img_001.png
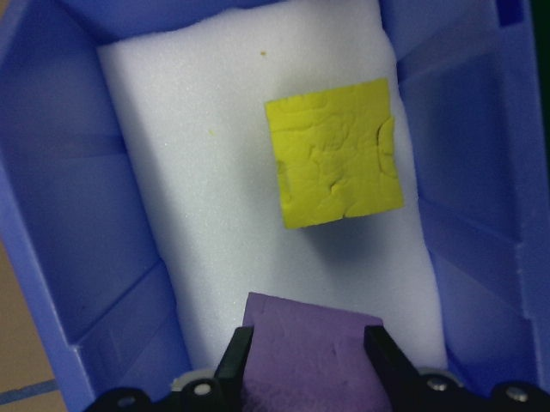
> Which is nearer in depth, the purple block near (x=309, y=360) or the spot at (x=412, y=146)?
The purple block near (x=309, y=360), by the look of it.
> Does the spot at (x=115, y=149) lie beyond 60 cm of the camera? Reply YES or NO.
NO
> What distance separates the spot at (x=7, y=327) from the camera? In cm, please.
It's 31.5 cm away.
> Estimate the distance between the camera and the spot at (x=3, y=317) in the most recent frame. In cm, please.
Around 31.4 cm.
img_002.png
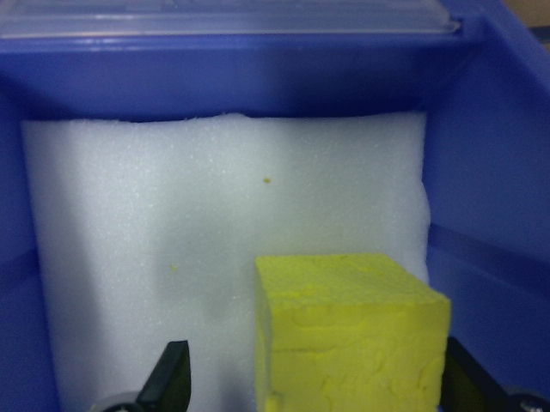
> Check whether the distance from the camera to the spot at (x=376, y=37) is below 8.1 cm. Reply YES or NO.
NO
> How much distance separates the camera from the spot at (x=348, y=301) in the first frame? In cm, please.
I'd say 26.1 cm.
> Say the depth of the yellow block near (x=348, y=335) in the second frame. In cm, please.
About 12.1 cm from the camera.
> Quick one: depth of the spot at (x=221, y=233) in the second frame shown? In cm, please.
17.6 cm from the camera.
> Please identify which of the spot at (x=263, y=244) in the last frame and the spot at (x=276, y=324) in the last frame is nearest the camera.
The spot at (x=276, y=324) in the last frame is nearer the lens.
